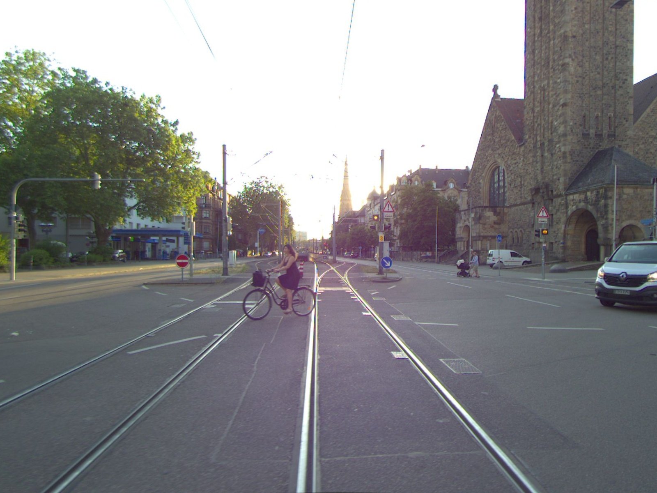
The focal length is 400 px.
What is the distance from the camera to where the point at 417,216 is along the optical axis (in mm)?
61933

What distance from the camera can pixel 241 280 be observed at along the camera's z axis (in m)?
19.5

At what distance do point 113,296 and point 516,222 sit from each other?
4308cm

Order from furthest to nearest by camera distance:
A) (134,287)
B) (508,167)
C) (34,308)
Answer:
(508,167), (134,287), (34,308)

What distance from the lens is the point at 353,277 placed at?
68.7 feet

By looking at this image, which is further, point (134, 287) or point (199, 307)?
point (134, 287)

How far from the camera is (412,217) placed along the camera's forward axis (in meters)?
65.2

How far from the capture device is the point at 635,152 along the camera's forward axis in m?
40.1

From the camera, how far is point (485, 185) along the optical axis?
54.4 metres

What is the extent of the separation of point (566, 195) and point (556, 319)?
33246 millimetres

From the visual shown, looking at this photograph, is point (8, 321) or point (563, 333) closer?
point (563, 333)

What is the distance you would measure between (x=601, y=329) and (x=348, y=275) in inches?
625

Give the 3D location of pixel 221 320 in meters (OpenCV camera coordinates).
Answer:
(-2.26, 1.49, 8.59)

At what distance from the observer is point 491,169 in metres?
52.9

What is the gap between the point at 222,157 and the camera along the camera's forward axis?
79.2 ft

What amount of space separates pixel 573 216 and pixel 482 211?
455 inches

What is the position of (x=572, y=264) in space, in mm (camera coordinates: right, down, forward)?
(19626, 1416, 31893)

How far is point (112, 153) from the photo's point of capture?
129 ft

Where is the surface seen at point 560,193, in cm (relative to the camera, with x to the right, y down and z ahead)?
(2203, -486, 3771)

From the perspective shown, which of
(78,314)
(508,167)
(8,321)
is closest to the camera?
(8,321)

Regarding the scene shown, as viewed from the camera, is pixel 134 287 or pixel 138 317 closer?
pixel 138 317

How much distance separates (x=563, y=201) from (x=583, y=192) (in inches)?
110

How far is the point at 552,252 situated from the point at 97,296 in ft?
127
